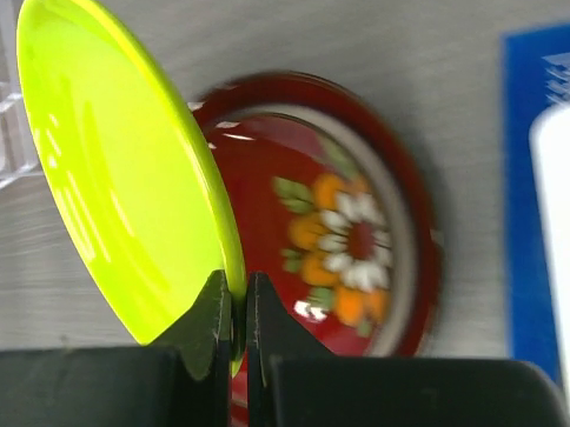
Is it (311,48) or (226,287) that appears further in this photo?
(311,48)

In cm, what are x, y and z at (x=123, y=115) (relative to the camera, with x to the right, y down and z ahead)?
(-6.2, -3.7, 17.2)

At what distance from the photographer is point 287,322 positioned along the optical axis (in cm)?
9.9

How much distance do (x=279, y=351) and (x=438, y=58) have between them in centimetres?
18.4

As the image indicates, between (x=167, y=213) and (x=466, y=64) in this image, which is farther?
(x=466, y=64)

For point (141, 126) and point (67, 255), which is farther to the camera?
point (67, 255)

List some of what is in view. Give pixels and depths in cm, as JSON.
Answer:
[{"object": "dark red floral plate", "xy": [344, 241], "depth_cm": 22.4}, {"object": "lime green plate", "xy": [125, 217], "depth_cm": 20.0}]

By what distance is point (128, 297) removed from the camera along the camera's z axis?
0.670ft

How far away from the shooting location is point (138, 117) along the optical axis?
0.541 ft

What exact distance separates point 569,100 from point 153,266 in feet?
0.583

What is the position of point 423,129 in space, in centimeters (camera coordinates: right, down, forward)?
(6.5, -4.0, 22.6)

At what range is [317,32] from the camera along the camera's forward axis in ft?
0.833

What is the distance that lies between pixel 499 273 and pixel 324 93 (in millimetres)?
116

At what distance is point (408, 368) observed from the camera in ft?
0.111

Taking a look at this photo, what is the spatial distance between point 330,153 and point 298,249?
0.053 metres

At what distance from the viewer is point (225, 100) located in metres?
0.262

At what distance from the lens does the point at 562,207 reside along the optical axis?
0.183 m

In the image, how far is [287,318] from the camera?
102 millimetres
